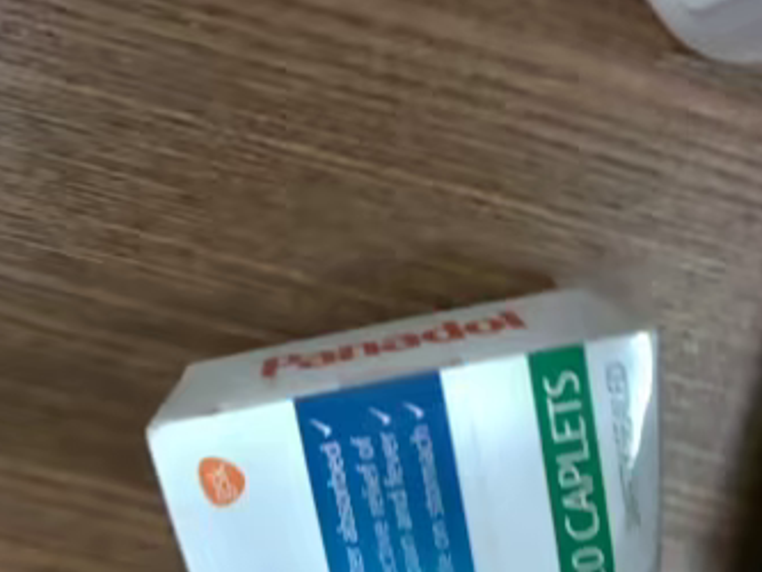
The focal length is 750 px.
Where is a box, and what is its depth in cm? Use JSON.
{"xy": [408, 463], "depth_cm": 7.1}
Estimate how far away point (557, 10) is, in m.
0.088
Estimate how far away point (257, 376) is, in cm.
8.2
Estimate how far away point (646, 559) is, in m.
0.074
